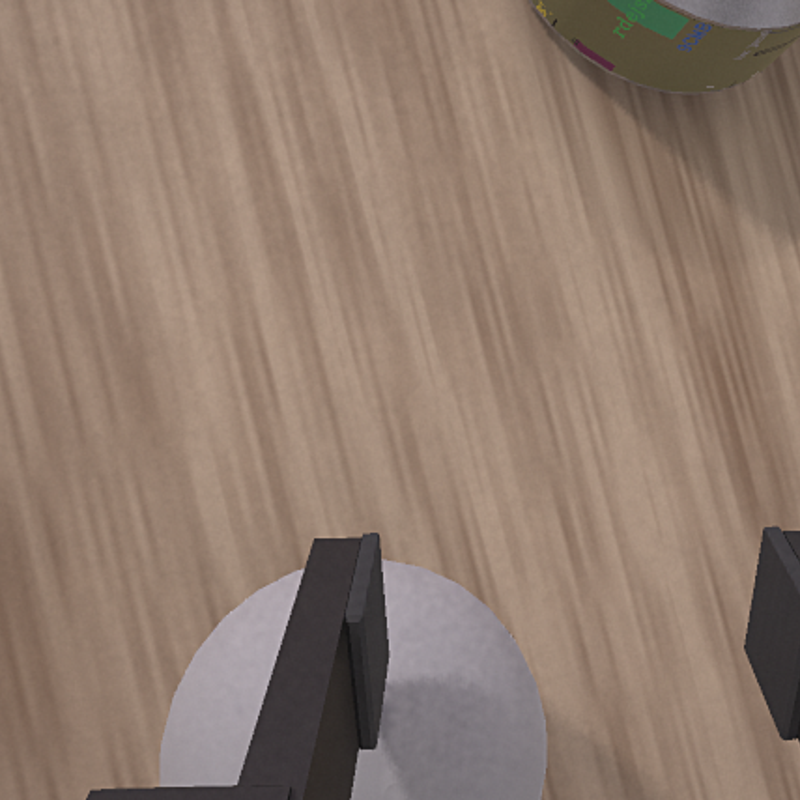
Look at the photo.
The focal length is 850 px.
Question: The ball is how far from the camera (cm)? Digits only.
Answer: 11.2

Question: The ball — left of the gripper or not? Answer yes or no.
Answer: Yes.

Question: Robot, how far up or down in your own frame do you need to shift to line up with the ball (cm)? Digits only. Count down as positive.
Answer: +2.1

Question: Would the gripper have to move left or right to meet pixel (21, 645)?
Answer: left

